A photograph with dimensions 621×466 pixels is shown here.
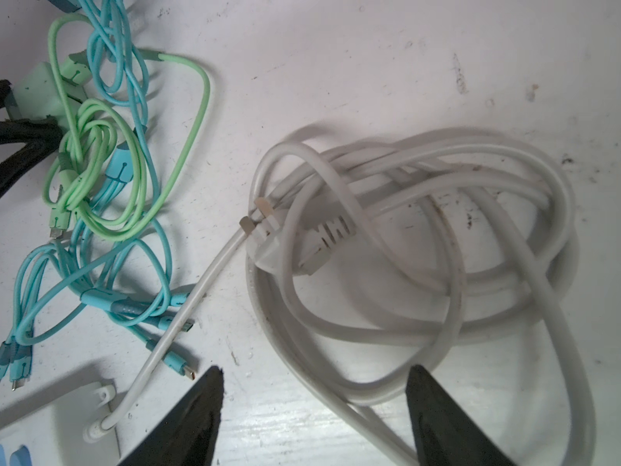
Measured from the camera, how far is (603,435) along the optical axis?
0.107 m

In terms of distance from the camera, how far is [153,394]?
17.7 centimetres

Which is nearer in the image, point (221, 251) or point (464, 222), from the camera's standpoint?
point (464, 222)

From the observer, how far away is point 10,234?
228mm

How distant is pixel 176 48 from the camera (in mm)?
186

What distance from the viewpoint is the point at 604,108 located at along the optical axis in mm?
110

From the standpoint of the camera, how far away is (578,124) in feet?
0.368

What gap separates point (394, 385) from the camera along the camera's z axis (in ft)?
0.431

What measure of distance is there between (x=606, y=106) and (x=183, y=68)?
23.7cm

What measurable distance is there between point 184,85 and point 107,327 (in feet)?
0.558

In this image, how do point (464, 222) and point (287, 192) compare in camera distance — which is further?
point (287, 192)

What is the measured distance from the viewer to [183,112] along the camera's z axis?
0.181 meters

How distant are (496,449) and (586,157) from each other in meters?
0.121

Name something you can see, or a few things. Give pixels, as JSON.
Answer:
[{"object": "coiled white cord", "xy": [410, 152]}]

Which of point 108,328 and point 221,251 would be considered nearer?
point 221,251

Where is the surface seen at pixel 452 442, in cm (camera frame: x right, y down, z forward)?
(3.6, 4.9, 6.6)

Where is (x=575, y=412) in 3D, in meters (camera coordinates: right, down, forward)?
(0.102, 0.064, 0.099)

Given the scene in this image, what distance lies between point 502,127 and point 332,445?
0.571 feet
